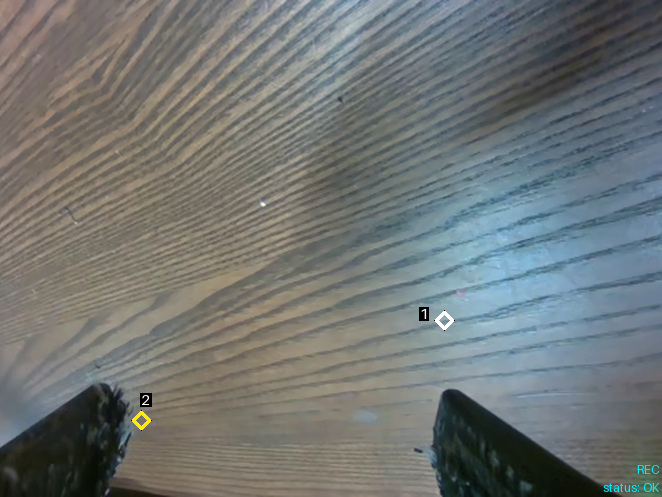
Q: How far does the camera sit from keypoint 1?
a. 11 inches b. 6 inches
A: b
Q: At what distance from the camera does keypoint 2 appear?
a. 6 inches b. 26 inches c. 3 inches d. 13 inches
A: d
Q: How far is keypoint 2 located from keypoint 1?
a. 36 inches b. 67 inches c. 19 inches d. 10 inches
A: d
